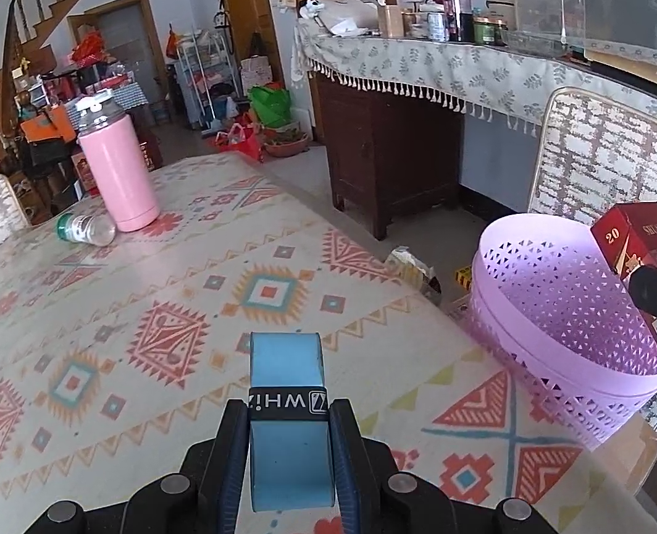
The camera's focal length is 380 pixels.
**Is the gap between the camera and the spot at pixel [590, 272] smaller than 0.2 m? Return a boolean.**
false

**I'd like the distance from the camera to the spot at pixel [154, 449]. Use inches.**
approximately 8.0 in

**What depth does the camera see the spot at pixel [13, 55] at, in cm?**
approximately 219.8 cm

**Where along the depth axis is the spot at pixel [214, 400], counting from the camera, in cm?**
approximately 23.4 cm

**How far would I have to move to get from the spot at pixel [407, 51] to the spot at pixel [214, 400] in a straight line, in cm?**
approximately 116.4 cm

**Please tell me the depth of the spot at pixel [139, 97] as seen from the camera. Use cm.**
approximately 241.6 cm

